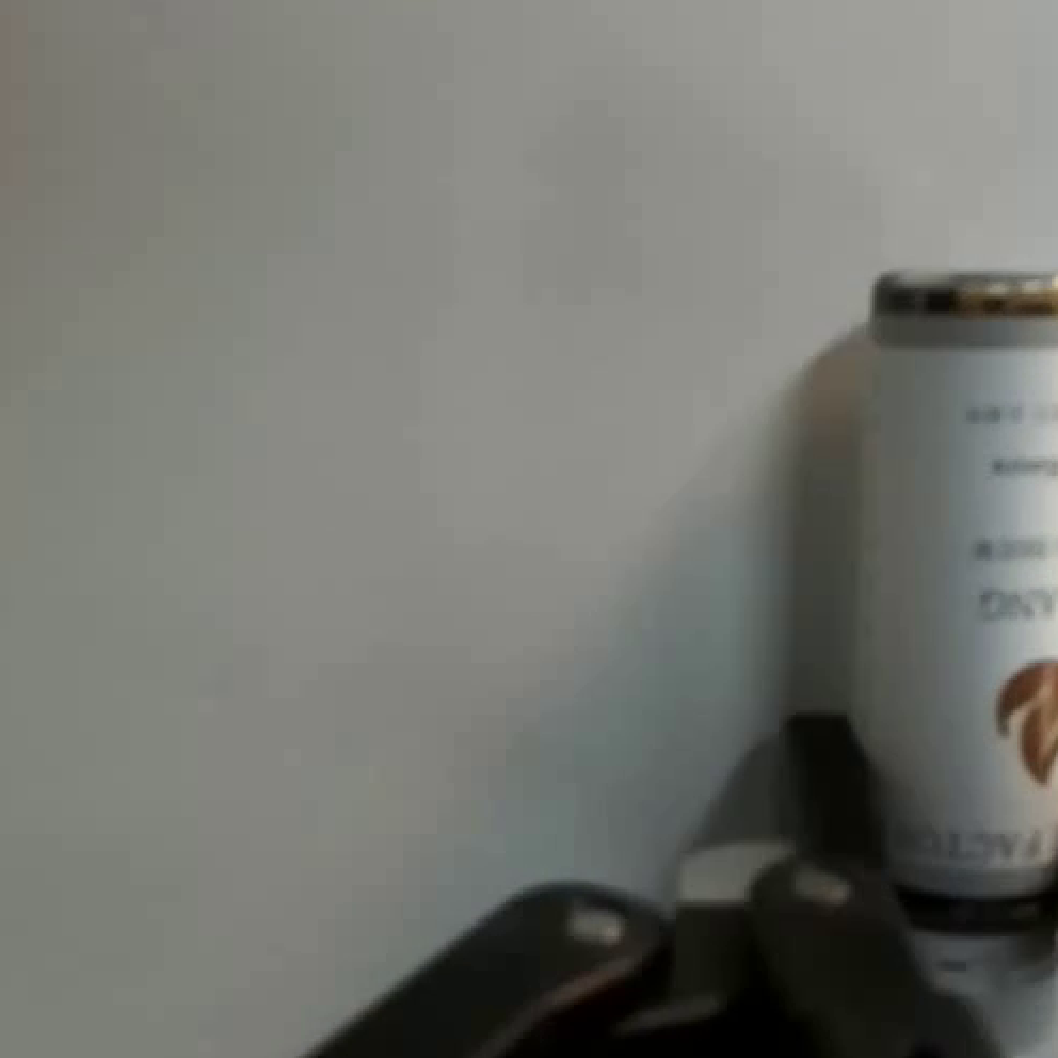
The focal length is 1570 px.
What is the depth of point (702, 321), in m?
0.160
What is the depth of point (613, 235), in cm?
15.7
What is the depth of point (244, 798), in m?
0.166
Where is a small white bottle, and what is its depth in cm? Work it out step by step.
Location: (992, 404)
Opposite edges: (950, 895), (1002, 273)
Size in the image = √((1002 - 950)² + (895 - 273)²) = 624 px
True size ≈ 5.9 cm
Distance from the camera = focal length · true size / size in the image = 1570 · 5.9 / 624 = 14.8 cm
